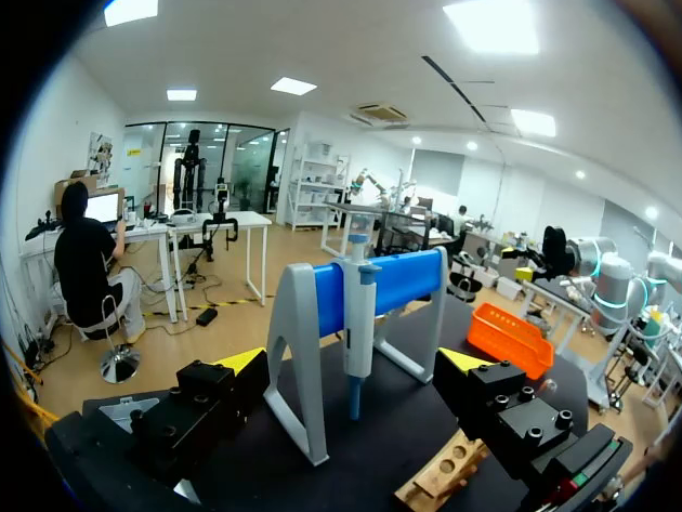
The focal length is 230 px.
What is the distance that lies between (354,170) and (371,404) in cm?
527.8

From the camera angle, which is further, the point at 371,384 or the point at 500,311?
the point at 500,311

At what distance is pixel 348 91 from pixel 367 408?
383.9 cm

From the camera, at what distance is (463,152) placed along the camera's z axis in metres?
4.453

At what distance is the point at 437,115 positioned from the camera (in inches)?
122.34

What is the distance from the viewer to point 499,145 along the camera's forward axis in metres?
3.129

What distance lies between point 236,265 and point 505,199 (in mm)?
5212

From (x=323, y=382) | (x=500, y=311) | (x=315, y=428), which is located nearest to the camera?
(x=315, y=428)

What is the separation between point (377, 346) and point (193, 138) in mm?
3055

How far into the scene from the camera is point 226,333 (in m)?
1.466

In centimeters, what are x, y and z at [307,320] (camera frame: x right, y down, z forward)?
(-2.9, 5.6, 19.4)

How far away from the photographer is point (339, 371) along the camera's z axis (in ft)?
1.376

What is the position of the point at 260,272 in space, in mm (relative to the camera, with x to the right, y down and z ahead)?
(-931, 180, 2541)

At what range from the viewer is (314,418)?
0.210 meters

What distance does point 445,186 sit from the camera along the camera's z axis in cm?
519.0

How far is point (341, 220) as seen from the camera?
17.290 ft

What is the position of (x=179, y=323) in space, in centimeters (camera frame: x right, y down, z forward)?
(-127.1, 50.1, 141.6)

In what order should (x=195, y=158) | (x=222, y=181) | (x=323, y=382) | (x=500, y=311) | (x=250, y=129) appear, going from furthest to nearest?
(x=250, y=129)
(x=195, y=158)
(x=222, y=181)
(x=500, y=311)
(x=323, y=382)

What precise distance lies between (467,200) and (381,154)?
240.3cm

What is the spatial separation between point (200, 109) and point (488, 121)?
220.17 inches

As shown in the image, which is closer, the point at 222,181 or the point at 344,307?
the point at 344,307

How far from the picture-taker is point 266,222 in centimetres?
167.4

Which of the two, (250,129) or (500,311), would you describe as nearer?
(500,311)
